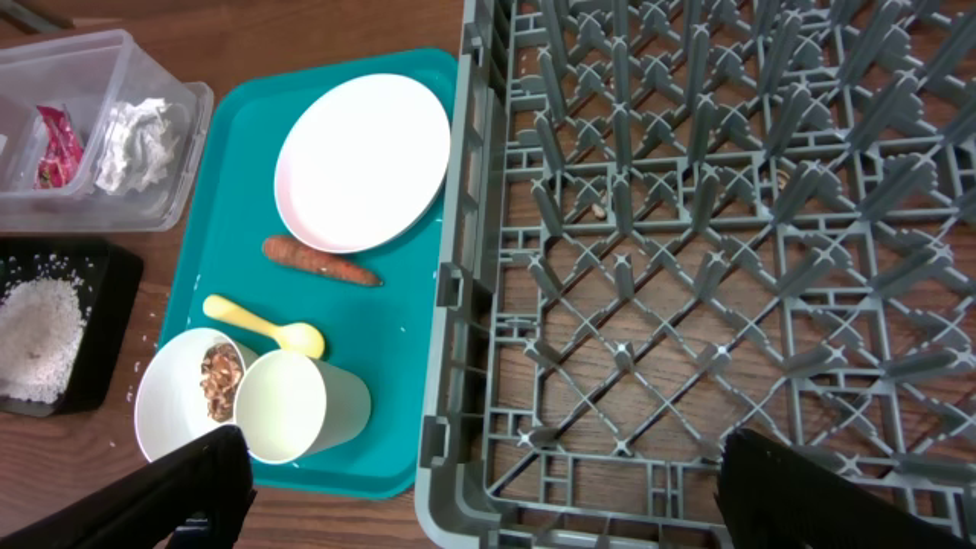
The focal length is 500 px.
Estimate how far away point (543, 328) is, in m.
0.379
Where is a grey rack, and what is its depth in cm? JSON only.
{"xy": [706, 151], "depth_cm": 35.5}
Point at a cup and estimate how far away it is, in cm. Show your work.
Position in the image: (302, 403)
Edges: (281, 349), (317, 452)
Size in the image = sqrt((317 - 281)**2 + (452 - 349)**2) = 109 px
Real size ~ 7.6 cm
Depth = focal length * real size / size in the image = 500 * 7.6 / 109 = 34.9 cm
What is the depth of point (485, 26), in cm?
38.7
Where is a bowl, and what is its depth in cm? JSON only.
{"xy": [174, 420], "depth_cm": 44.0}
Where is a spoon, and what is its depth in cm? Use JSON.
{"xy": [296, 336], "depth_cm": 43.8}
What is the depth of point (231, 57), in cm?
60.2
